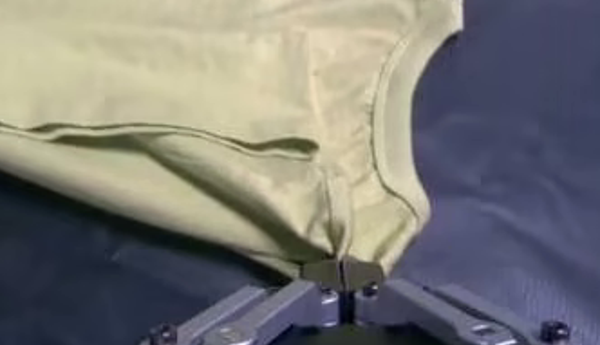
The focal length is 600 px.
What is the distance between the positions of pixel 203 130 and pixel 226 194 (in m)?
0.030

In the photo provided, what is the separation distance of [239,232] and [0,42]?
141 mm

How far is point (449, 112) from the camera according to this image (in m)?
0.293

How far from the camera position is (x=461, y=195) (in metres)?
0.270

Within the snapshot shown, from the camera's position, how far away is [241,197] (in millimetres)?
258

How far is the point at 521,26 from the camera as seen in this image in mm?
331

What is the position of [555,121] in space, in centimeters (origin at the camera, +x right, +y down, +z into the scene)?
(12.9, -2.6, 29.7)

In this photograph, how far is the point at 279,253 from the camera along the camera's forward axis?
0.257m

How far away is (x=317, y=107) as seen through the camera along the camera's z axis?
0.276 meters

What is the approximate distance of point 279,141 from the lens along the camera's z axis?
10.47 inches

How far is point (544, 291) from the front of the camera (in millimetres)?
250

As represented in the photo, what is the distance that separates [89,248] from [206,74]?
9.3 cm

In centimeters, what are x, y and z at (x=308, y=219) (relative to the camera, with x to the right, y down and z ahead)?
(0.4, 1.9, 25.5)

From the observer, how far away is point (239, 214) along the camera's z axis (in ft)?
0.857

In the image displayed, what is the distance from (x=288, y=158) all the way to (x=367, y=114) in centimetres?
4.5

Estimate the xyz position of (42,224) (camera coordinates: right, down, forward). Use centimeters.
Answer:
(-10.4, 2.1, 24.5)

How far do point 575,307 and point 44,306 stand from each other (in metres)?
0.211

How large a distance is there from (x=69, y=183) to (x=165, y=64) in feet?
0.237
